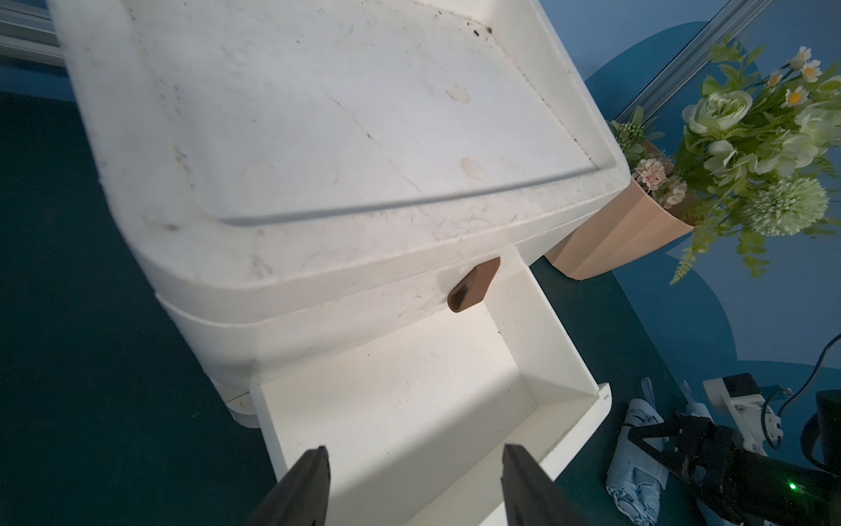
side shift to align with the flower pot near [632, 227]: 300 millimetres right
the flower pot approach depth from the jaw tips: 331 millimetres
